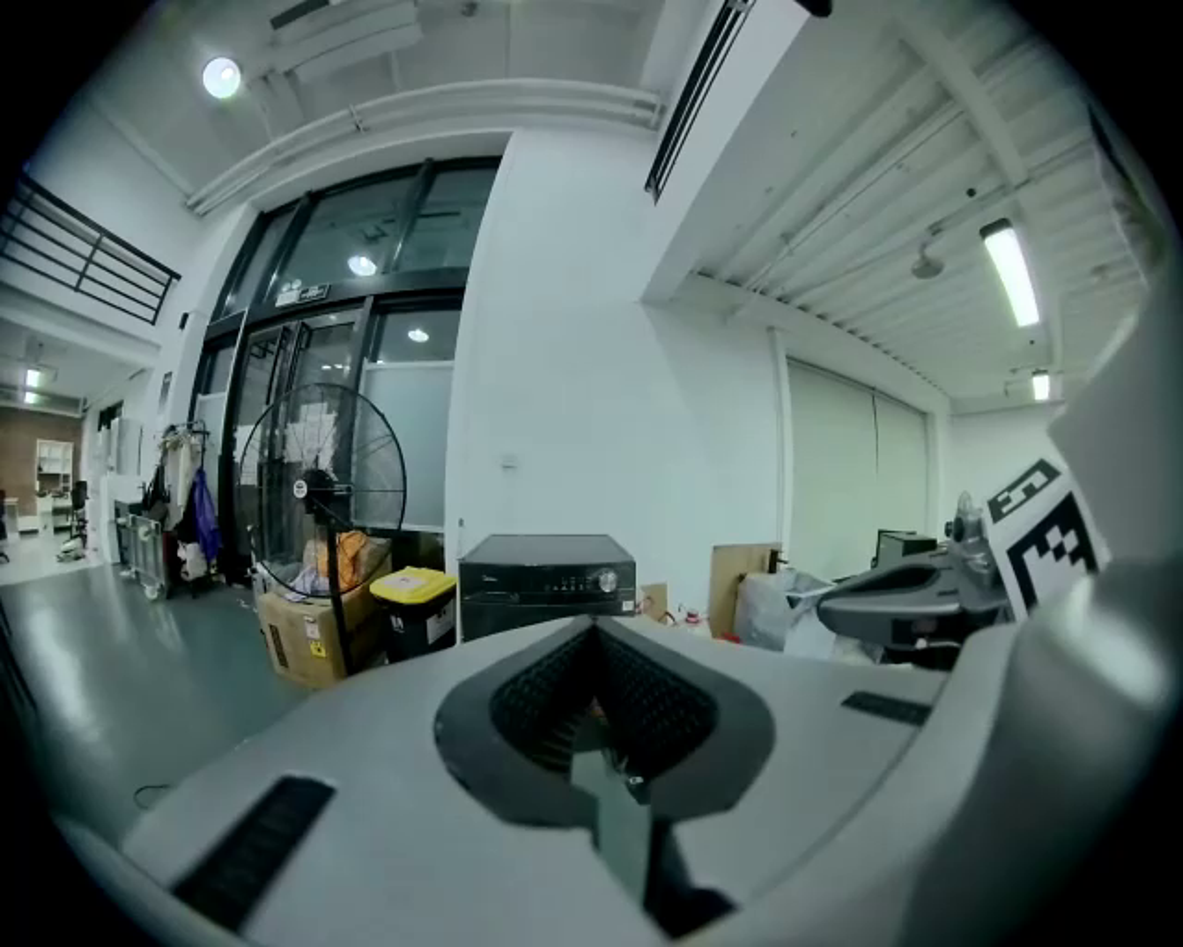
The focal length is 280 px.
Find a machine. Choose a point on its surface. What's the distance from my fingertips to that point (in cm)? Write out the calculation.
Where the fingertips would meet: at (605, 608), depth ≈ 11.0 cm
Machine: at (546, 570), depth ≈ 86.5 cm
Ahead = object depth - fingertip depth = 86.5 - 11.0 = 75.5 cm
Right of the fingertips ≈ -13.7 cm
Down from the fingertips ≈ 23.7 cm
Distance = √(ahead² + right² + down²) = √(75.5² + (-13.7)² + 23.7²) = 80.3 cm
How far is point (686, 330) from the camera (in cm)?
177.2
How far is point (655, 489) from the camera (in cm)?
172.5
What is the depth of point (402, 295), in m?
1.766
